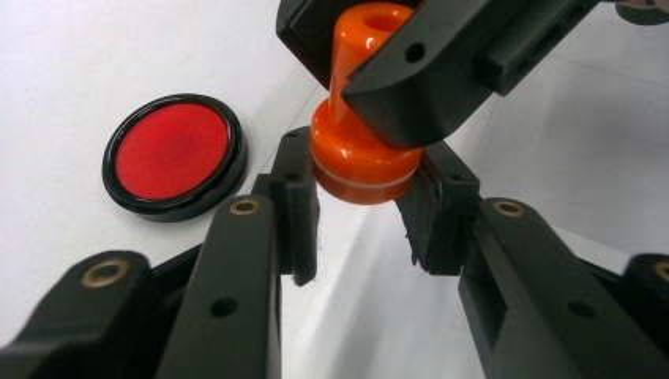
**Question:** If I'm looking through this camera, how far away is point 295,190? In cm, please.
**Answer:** Approximately 7.5 centimeters.

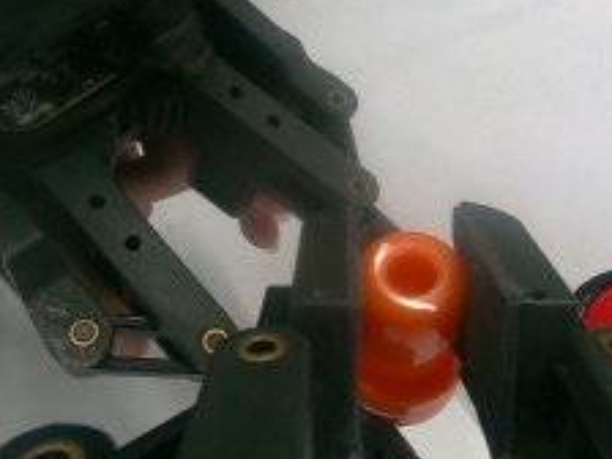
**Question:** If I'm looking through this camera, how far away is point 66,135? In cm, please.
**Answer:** Approximately 10.9 centimeters.

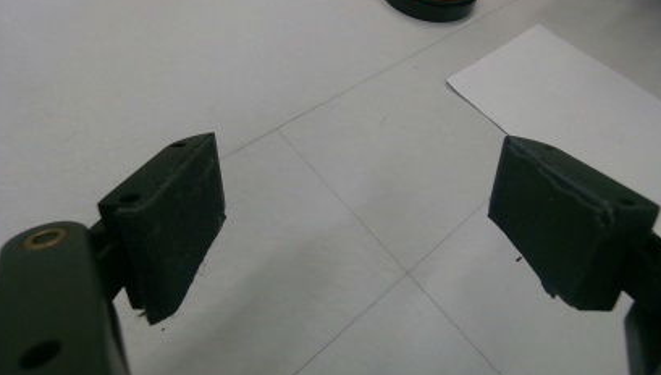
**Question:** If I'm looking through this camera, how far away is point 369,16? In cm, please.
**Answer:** Approximately 22.9 centimeters.

